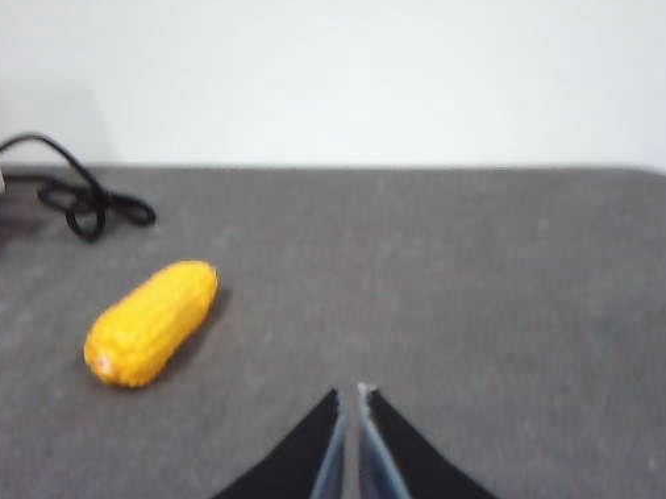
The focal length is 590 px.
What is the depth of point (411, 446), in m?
0.101
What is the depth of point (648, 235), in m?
0.568
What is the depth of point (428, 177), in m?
0.729
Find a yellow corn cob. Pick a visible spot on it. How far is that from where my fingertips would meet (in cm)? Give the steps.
Where the fingertips would meet: at (358, 402), depth ≈ 13.4 cm
Yellow corn cob: at (133, 339), depth ≈ 34.1 cm
Ahead = object depth − fingertip depth = 34.1 − 13.4 = 20.7 cm
Right of the fingertips ≈ -12.9 cm
Down from the fingertips ≈ 0.4 cm
Distance = √(ahead² + right² + down²) = √(20.7² + (-12.9)² + 0.4²) = 24.4 cm
